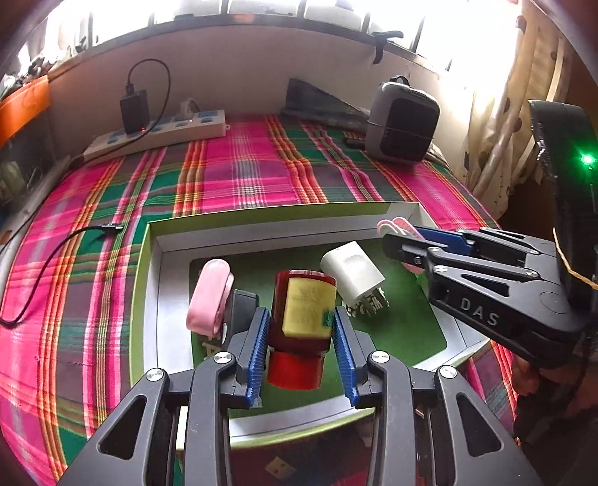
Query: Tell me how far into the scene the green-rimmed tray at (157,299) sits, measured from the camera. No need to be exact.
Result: ~140 mm
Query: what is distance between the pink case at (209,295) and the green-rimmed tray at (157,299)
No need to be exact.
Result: ~52 mm
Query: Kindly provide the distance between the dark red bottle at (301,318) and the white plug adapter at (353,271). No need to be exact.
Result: ~70 mm
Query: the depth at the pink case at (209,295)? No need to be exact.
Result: ~126 mm
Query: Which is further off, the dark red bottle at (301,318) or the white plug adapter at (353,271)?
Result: the white plug adapter
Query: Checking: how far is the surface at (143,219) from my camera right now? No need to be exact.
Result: ~186 mm
